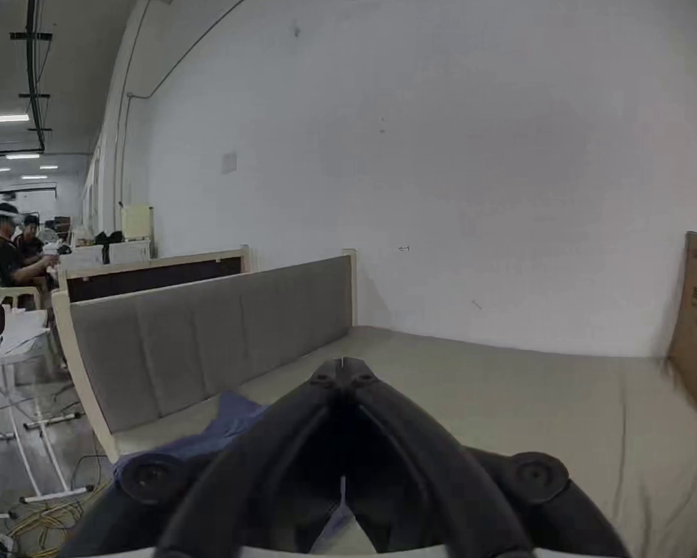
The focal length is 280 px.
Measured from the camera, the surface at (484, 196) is 39 in away.
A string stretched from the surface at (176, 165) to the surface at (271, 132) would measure 68 in.
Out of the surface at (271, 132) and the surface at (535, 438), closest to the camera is the surface at (535, 438).
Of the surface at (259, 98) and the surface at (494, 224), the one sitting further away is the surface at (259, 98).
